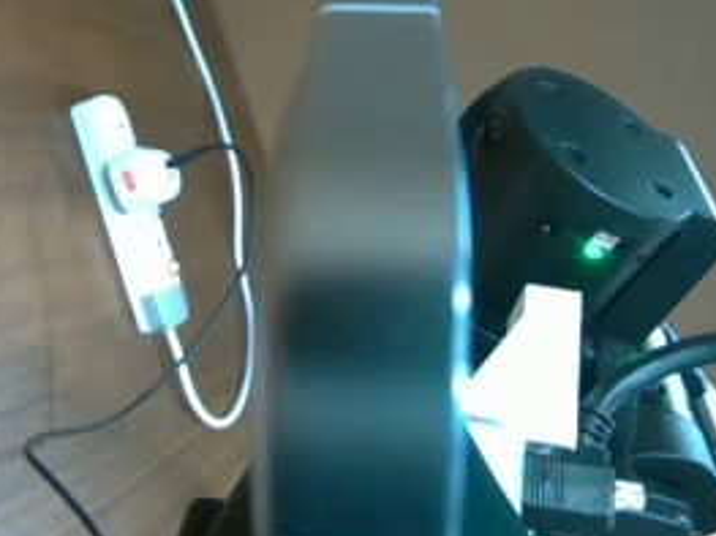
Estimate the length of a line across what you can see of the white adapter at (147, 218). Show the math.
Actual span ~ 20.3 cm
Edges: (108, 96), (180, 322)
Span in pixels = sqrt((180 - 108)**2 + (322 - 96)**2) = 237 px
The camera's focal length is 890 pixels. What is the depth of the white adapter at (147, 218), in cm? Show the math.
Depth = focal length * actual span / span in pixels = 890 * 20.3 / 237 = 76.2 cm
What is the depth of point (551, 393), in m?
0.15
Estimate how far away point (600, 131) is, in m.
0.23
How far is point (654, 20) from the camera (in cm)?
102.3
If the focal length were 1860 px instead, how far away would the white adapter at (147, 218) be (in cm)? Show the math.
Depth = focal length * actual span / span in pixels = 1860 * 20.3 / 237 = 159.3 cm
